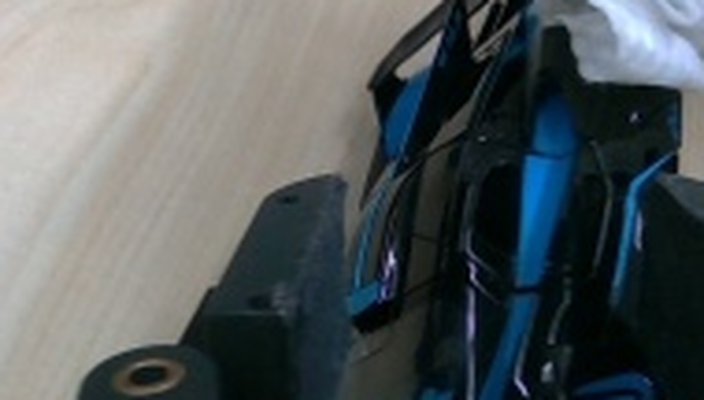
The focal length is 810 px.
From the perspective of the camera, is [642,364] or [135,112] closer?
[642,364]

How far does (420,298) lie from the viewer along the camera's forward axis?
104 millimetres

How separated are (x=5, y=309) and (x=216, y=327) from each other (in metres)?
0.103

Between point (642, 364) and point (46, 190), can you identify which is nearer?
point (642, 364)

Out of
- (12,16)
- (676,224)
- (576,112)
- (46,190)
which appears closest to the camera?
(676,224)

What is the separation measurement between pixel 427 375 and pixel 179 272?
8.1 cm

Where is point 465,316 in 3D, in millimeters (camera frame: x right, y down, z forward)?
(14, 14, 98)

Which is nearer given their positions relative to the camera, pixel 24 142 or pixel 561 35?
pixel 561 35

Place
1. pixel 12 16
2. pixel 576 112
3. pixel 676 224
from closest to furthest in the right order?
pixel 676 224 → pixel 576 112 → pixel 12 16

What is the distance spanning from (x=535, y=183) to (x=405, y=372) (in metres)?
0.029

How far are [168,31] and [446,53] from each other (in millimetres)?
86

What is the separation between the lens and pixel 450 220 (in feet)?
0.340

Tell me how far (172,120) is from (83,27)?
0.112 feet

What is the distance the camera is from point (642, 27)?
0.359ft

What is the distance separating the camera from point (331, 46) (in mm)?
208

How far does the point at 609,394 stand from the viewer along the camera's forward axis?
91 millimetres

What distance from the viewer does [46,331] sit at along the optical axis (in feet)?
0.511

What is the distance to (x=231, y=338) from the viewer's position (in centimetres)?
6.9

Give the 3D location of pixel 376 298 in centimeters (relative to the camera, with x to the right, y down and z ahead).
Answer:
(0.4, 1.3, 11.0)

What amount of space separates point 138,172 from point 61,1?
54 mm

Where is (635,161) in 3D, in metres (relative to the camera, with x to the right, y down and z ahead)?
(0.037, -0.005, 0.102)

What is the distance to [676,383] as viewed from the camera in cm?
8.3

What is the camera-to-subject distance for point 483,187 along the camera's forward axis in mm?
102
